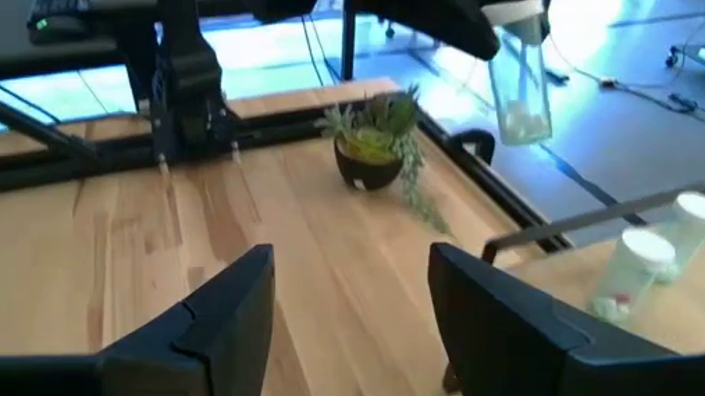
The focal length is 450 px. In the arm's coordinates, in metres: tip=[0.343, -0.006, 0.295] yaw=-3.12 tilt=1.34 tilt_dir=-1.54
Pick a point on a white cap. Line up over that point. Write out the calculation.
White cap: pixel (648, 246)
Where the gripper would land: below the image
Error right in the image ≈ 0.175 m
Error up in the image ≈ 0.110 m
Image right, in the arm's axes = (cos(yaw), sin(yaw)) = (cos(-3.12), sin(-3.12)) = (-1.000, -0.022)
Image up, in the arm's axes = (-sin(yaw), cos(yaw)) = (0.022, -1.000)
Move = error right × image right + error up × image up = 0.175 × (-1.000, -0.022) + 0.110 × (0.022, -1.000) = (-0.173, -0.114) m
New position = tip + move = (0.343, -0.006) + (-0.173, -0.114) = (0.170, -0.120) m
Distance to move = √((-0.173)² + (-0.114)²) = 0.207 m
Lined up to begin with (within 0.02 m)? 0.207 ≥ 0.02, so no
